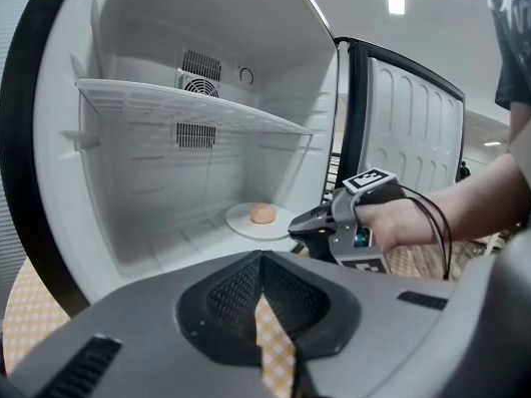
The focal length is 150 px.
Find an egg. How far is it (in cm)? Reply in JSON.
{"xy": [263, 214], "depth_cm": 31.3}
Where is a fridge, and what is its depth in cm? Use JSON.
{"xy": [135, 183], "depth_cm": 22.4}
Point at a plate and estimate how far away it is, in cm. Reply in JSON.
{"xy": [246, 224], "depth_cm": 30.4}
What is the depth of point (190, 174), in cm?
30.5
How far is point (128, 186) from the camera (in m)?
0.21
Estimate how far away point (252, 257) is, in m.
0.10
